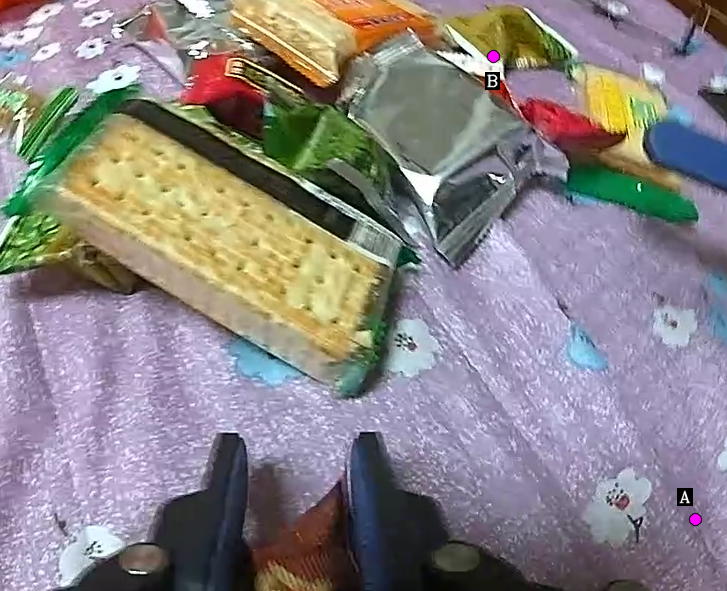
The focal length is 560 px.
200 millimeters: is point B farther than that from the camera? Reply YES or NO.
YES
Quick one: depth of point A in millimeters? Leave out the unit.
136
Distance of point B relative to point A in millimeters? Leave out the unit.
236
